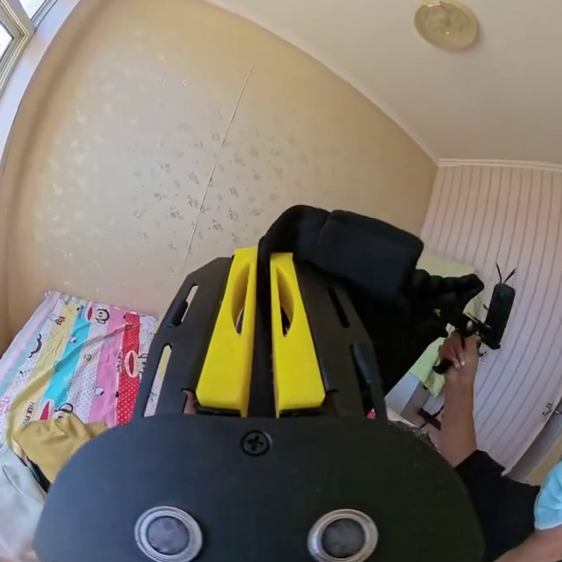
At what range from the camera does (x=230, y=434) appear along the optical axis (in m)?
0.052

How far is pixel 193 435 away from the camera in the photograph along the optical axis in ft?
0.165

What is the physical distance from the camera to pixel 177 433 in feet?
0.163

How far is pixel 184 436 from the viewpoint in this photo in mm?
50

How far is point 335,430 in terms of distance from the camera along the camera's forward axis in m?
0.054

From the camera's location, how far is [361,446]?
5.1 cm

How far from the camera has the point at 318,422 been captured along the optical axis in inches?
2.18

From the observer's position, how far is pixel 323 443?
51mm
